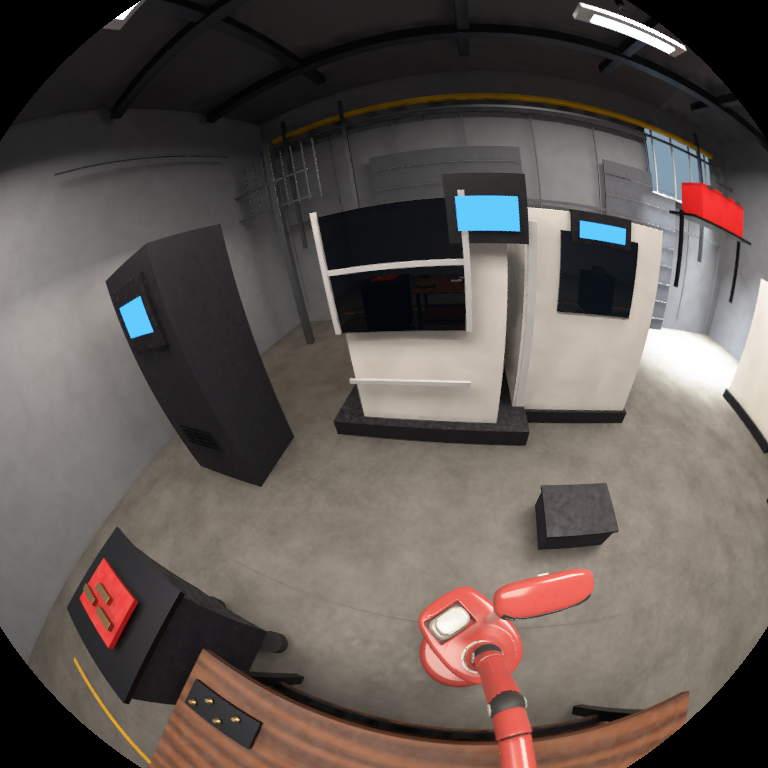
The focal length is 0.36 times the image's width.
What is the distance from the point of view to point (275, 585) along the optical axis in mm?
1456

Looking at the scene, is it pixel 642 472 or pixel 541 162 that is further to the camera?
pixel 541 162

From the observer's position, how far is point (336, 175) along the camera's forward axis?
4.001 m

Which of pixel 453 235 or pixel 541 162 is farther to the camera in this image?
pixel 541 162

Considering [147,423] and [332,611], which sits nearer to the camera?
[332,611]

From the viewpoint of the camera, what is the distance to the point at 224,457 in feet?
7.061

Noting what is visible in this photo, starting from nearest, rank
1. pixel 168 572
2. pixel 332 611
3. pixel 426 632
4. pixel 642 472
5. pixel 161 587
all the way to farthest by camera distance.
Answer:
pixel 161 587, pixel 426 632, pixel 168 572, pixel 332 611, pixel 642 472

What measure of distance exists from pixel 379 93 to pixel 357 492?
616.4 centimetres

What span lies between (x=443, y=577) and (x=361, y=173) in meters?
5.769

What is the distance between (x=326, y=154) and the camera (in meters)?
3.850

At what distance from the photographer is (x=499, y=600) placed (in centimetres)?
43.1

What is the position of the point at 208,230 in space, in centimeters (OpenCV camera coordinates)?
(-130.8, -114.4, 152.2)

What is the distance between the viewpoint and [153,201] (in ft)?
7.175

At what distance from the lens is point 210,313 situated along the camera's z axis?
1688 millimetres

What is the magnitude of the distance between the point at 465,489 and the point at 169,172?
5.442 metres

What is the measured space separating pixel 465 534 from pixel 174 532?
2.588 metres

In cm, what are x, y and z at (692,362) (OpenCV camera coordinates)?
(543.9, -37.9, 257.7)

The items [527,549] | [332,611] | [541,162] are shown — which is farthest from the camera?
[541,162]

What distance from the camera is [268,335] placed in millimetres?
5096

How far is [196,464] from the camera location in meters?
2.568

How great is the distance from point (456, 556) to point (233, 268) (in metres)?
5.067

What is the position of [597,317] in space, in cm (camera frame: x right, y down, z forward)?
(175.9, -54.8, 173.1)

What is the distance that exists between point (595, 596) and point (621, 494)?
92.0 cm
